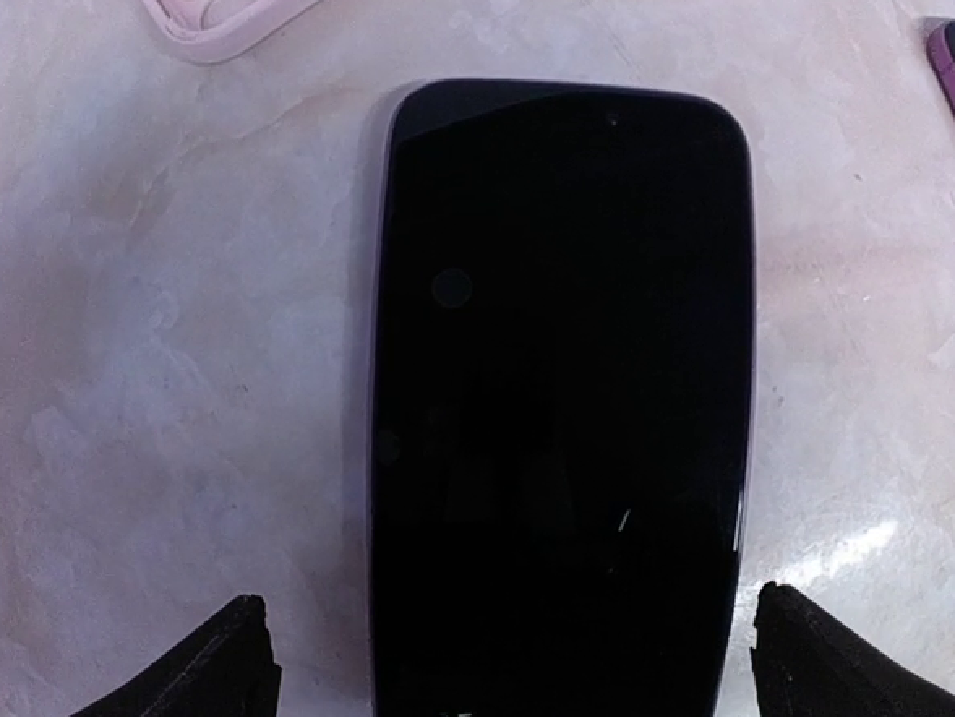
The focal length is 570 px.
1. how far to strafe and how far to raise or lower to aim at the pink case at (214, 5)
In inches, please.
2.9 inches to the left, 4.5 inches up
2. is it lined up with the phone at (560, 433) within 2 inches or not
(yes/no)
yes
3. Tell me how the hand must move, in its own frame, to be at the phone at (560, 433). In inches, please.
0.3 inches to the right, 1.1 inches up, 0.8 inches forward
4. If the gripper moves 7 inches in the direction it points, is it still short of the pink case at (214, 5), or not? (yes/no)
no
